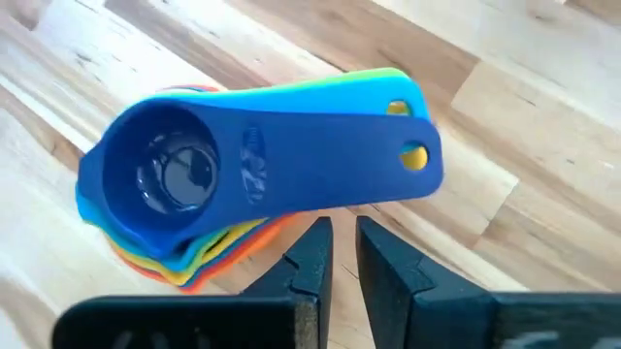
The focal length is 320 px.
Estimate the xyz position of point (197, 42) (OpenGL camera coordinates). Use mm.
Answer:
(-76, 86, -199)

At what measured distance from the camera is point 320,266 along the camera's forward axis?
0.069 meters

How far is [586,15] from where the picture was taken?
160 millimetres

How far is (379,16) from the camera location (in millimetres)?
179

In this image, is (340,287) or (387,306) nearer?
(387,306)

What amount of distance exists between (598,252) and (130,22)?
0.993ft

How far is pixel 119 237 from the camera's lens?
119mm

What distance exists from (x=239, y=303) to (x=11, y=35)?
31.1 centimetres

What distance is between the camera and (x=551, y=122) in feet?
0.520

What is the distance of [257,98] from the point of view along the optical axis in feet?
0.368

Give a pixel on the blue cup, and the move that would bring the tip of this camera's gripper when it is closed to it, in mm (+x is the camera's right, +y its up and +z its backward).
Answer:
(184, 174), offset (-65, 19, -22)

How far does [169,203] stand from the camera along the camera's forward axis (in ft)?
0.428

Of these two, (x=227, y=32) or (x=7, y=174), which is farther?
(x=7, y=174)

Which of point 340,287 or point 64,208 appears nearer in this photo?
point 340,287

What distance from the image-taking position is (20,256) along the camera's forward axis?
0.691ft

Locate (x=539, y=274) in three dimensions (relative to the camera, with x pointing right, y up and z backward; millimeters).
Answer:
(111, -49, -154)

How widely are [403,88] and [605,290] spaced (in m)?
0.141

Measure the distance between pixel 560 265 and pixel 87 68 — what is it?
307 millimetres
